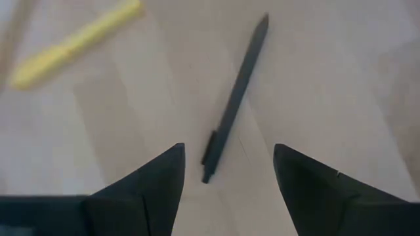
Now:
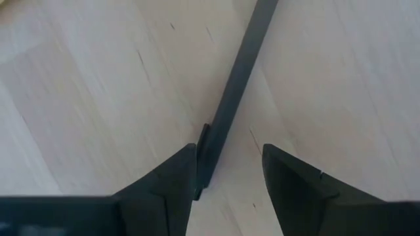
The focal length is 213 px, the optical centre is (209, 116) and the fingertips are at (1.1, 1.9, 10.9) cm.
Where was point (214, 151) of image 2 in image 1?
[218, 149]
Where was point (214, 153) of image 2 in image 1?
[218, 150]
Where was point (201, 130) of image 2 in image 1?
[210, 135]
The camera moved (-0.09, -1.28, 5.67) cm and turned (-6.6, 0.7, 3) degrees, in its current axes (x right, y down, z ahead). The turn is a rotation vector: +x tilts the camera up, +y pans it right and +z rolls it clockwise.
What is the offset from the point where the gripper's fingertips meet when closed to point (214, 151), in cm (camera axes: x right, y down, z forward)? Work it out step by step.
Same point in image 1: (218, 149)
Lens distortion: small
Without the rotation = (218, 149) rotated by (6.6, -0.7, -3) degrees = (216, 124)
Parallax in y = 124 − 151 = -27 px
Pixels from centre = 124 − 116 = 8 px
Depth = (focal length × move down − pixels from centre × move ahead) ÷ parallax = (213 × (-1.28) − 8 × 5.67) ÷ (-27) = (-272.64 − 45.36) ÷ (-27) = -318 ÷ (-27) = 11.8 cm
Right of the camera = (x − centre x) × depth ÷ focal length = (214 − 209) × 11.8 ÷ 213 = 0.3 cm
Down from the camera = (y − centre y) × depth ÷ focal length = (151 − 116) × 11.8 ÷ 213 = 1.9 cm
From the fingertips = (right, down, depth) − fingertips = (0.3, 1.9, 11.8) − (1.1, 1.9, 10.9) = (-0.8, 0.0, 0.9) cm
Between the fingers? maybe
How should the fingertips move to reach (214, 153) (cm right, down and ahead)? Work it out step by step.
Same point in image 1: (218, 150)
Lens distortion: small
Without the rotation = (218, 150) rotated by (6.6, -0.7, -3) degrees = (216, 125)
Parallax in y = 125 − 153 = -28 px
Pixels from centre = 125 − 116 = 9 px
Depth = (focal length × move down − pixels from centre × move ahead) ÷ parallax = (213 × (-1.28) − 9 × 5.67) ÷ (-28) = (-272.64 − 51.03) ÷ (-28) = -323.67 ÷ (-28) = 11.6 cm
Right of the camera = (x − centre x) × depth ÷ focal length = (214 − 209) × 11.6 ÷ 213 = 0.3 cm
Down from the camera = (y − centre y) × depth ÷ focal length = (153 − 116) × 11.6 ÷ 213 = 2.0 cm
From the fingertips = (right, down, depth) − fingertips = (0.3, 2.0, 11.6) − (1.1, 1.9, 10.9) = (-0.8, 0.1, 0.7) cm
Between the fingers? maybe
